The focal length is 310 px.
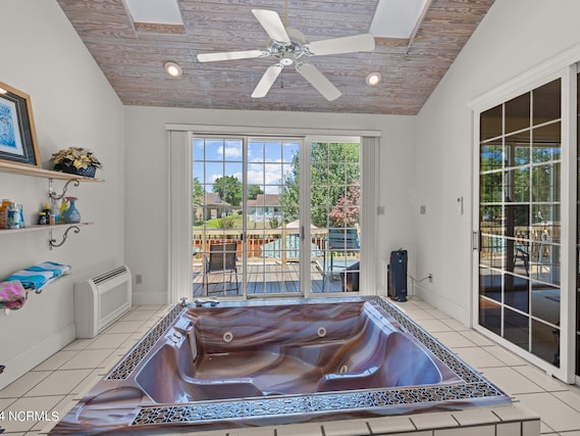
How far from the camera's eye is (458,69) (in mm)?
3144

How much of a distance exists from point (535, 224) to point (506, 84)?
3.74ft

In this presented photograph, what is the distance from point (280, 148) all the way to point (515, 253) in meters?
2.67

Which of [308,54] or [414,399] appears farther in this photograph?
[308,54]

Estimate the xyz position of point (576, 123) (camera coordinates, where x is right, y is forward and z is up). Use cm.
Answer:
(186, 200, 62)

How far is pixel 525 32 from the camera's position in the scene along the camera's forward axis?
2341 millimetres

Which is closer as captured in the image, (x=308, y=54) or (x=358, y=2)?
(x=308, y=54)

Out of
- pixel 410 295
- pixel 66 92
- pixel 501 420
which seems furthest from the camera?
pixel 410 295

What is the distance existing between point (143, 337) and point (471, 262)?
2.87 metres

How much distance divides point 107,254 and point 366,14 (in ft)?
11.3

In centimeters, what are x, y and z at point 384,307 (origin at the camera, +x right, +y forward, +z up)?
(81, 267, -77)

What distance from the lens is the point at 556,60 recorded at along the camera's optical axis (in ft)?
6.78

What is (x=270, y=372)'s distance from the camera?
8.11ft

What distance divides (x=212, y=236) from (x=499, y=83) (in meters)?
3.29

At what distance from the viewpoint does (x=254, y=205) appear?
3.91m

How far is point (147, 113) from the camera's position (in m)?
3.65

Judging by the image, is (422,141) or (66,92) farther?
(422,141)

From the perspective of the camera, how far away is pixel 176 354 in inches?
82.9

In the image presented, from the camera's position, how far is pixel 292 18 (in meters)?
2.75

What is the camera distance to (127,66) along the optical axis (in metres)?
3.15

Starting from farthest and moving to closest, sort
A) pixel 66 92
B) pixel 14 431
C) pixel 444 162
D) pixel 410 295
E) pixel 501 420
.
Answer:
pixel 410 295 → pixel 444 162 → pixel 66 92 → pixel 14 431 → pixel 501 420

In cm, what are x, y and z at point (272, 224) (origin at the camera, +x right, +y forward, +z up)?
(-22, 395, -8)

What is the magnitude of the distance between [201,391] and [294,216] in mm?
2304
